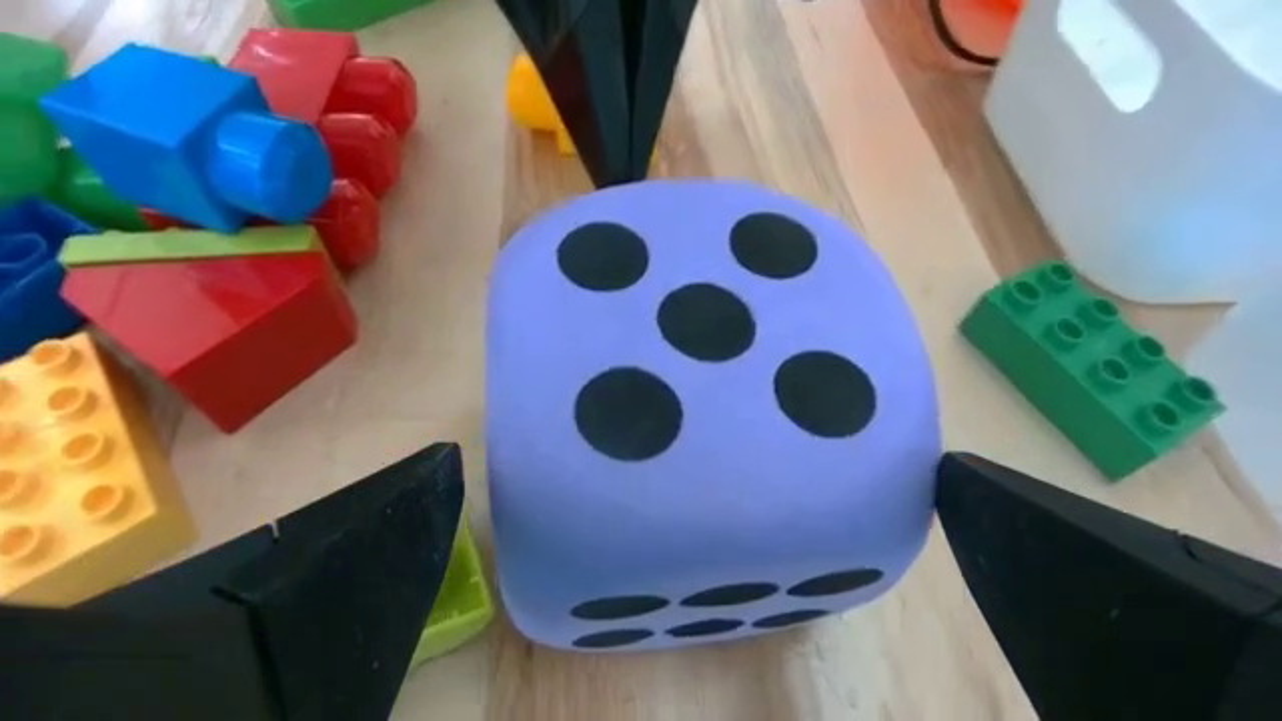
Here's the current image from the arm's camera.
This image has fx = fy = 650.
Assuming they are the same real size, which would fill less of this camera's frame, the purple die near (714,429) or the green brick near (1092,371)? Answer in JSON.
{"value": "the green brick"}
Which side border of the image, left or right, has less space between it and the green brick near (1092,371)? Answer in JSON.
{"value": "right"}
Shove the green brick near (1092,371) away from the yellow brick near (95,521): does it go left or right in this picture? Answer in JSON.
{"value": "right"}
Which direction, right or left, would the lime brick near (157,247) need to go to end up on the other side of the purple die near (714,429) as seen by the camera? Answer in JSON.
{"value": "right"}
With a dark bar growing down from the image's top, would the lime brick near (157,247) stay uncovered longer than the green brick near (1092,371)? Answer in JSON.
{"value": "no"}
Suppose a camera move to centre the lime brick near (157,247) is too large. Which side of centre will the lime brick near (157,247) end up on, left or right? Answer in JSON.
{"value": "right"}
